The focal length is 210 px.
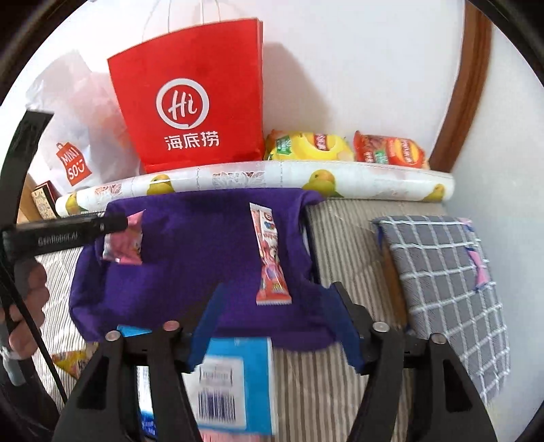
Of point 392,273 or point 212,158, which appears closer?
point 392,273

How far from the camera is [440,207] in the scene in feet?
1.093

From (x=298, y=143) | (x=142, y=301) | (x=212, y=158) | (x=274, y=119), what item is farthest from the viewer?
(x=274, y=119)

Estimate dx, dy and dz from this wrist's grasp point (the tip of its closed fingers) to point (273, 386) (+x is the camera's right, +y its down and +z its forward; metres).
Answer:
(-0.004, 0.086, 0.004)

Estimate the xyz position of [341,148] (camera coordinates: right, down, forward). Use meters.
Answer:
(0.122, -0.156, 0.361)

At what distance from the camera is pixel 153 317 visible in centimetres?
20.9

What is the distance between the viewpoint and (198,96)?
23.0cm

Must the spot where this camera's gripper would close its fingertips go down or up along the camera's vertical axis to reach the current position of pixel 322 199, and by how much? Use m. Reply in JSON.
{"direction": "up", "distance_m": 0.085}

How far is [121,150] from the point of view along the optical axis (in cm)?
28.8

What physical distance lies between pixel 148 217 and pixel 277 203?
0.689ft

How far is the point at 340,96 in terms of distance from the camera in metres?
0.349

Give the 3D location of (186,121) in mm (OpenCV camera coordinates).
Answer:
(-134, -163, 260)

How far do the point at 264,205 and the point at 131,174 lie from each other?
0.280 meters

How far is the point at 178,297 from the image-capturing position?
0.230 meters

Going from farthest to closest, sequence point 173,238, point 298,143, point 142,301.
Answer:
point 298,143
point 173,238
point 142,301

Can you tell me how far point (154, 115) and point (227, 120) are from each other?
11.8 cm

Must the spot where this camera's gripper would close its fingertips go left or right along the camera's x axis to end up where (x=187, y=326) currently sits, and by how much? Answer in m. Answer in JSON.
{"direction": "left", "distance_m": 0.037}

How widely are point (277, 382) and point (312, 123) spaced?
0.452 m

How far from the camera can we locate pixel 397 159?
36.1cm

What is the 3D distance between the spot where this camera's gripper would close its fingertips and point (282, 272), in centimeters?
11.3

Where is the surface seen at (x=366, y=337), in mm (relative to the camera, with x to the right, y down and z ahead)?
(33, 40, 66)

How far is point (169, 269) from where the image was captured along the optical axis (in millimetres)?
252

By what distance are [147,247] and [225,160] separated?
0.185 m

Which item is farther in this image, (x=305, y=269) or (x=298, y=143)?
(x=298, y=143)

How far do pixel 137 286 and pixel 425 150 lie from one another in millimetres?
694

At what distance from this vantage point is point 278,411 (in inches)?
6.13
